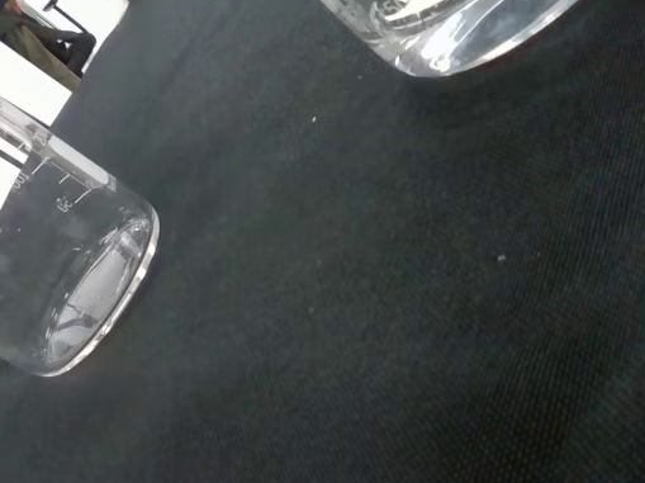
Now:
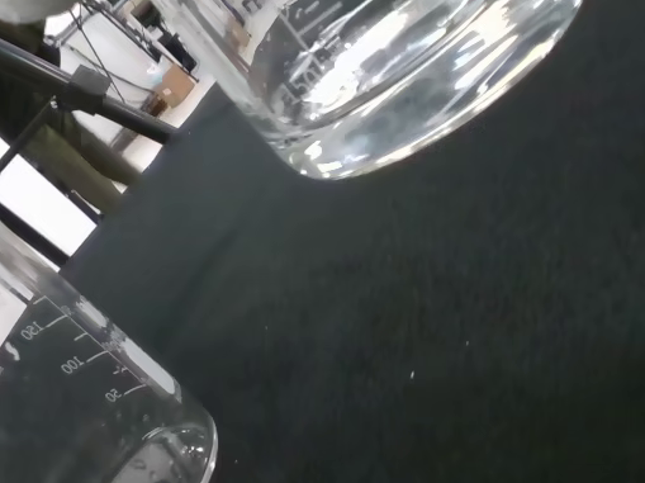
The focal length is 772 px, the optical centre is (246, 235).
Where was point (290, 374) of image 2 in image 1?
[221, 152]
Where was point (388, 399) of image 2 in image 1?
[295, 144]
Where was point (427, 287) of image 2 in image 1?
[337, 39]
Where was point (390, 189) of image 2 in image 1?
out of view
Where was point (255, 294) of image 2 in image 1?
[198, 98]
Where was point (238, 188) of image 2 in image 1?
[191, 12]
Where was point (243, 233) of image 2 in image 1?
[193, 51]
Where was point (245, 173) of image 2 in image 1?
out of view
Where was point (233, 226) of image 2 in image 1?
[185, 47]
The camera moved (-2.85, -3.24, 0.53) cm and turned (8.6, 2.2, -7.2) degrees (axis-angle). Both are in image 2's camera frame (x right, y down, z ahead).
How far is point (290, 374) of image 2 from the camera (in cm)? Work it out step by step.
Same point in image 1: (221, 152)
Lens distortion: small
With the camera's turn undone = (221, 152) rotated by (-8.6, -2.2, 7.2) degrees = (195, 264)
Shift in y = 264 - 374 = -110 px
Pixels from centre = 264 - 235 = 29 px
Depth = (focal length * move down - pixels from centre * move ahead) / shift = (772 * (-3.24) - 29 * 0.53) / (-110) = (-2501.28 - 15.37) / (-110) = -2516.65 / (-110) = 22.9 cm
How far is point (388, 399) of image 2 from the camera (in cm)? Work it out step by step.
Same point in image 1: (295, 144)
Lens distortion: small
With the camera's turn undone = (295, 144) rotated by (-8.6, -2.2, 7.2) degrees = (269, 265)
Shift in y = 265 - 399 = -134 px
Pixels from centre = 265 - 235 = 30 px
Depth = (focal length * move down - pixels from centre * move ahead) / shift = (772 * (-3.24) - 30 * 0.53) / (-134) = (-2501.28 - 15.9) / (-134) = -2517.18 / (-134) = 18.8 cm
